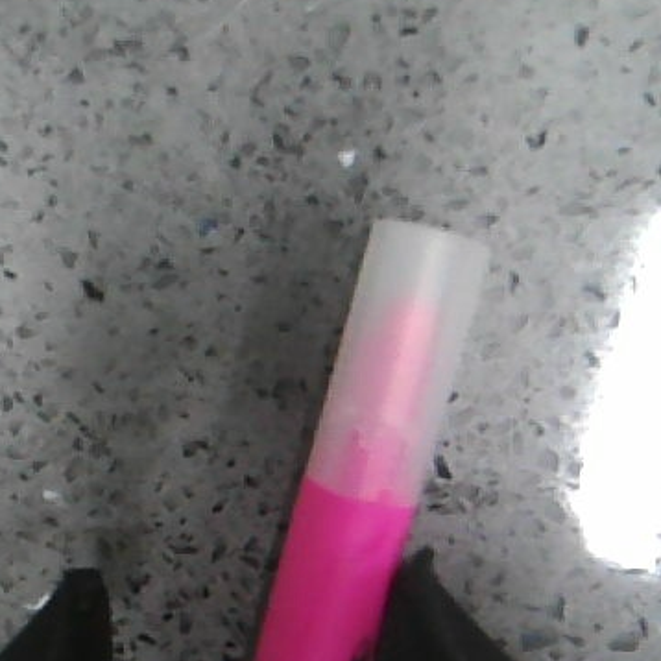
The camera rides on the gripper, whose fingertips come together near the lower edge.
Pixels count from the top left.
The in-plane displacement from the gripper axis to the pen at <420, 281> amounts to 0.022 m right and 0.043 m up.
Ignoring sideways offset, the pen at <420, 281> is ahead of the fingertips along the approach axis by 0.013 m.
